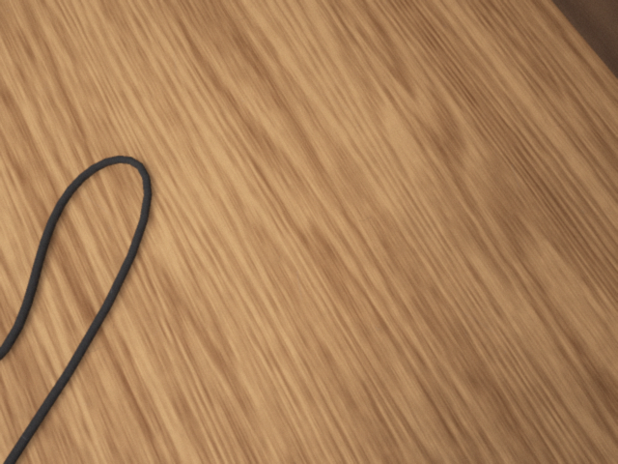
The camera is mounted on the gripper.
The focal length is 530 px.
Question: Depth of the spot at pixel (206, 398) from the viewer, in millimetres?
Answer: 302 mm from the camera.

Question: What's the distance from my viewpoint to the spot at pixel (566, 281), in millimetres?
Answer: Roughly 368 mm.

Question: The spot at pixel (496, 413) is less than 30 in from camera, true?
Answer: Yes

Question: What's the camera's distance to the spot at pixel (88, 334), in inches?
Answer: 11.8 in from the camera.

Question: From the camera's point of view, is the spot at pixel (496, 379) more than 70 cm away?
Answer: No

